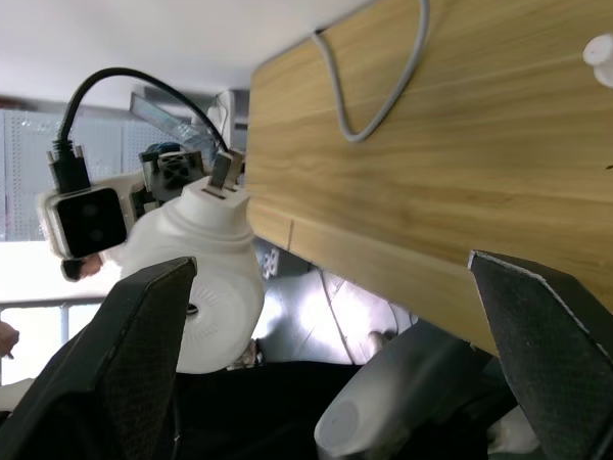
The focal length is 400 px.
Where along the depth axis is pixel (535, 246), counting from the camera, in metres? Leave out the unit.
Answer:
0.251
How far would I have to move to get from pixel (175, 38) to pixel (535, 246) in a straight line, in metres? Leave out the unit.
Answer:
0.557
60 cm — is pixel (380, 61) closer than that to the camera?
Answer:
Yes
